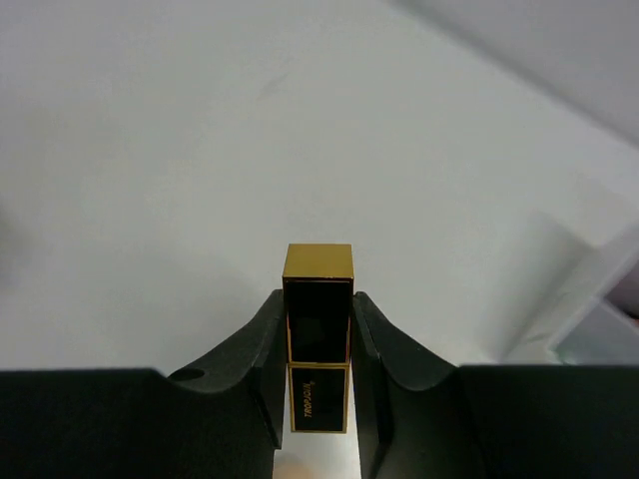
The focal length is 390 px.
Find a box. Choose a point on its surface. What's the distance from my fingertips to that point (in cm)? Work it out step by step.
Where the fingertips would meet: at (319, 301), depth ≈ 14.9 cm
Box: at (318, 276), depth ≈ 12.5 cm
Ahead = object depth - fingertip depth = 12.5 - 14.9 = -2.4 cm
Right of the fingertips ≈ 0.0 cm
Down from the fingertips ≈ -1.1 cm
Straight-line distance = √(ahead² + right² + down²) = √((-2.4)² + 0.0² + (-1.1)²) = 2.6 cm
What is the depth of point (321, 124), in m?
0.42
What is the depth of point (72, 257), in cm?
34.5
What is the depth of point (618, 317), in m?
0.26
